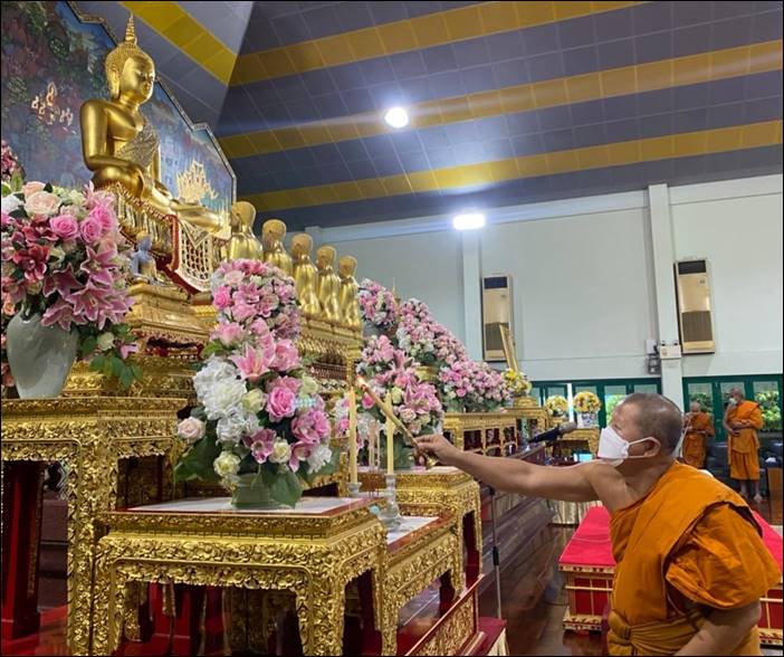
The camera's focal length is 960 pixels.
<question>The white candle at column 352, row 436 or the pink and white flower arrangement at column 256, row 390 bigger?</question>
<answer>the pink and white flower arrangement</answer>
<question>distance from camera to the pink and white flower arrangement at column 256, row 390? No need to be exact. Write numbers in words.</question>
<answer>ten feet</answer>
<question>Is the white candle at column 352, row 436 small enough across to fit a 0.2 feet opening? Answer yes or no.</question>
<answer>yes</answer>
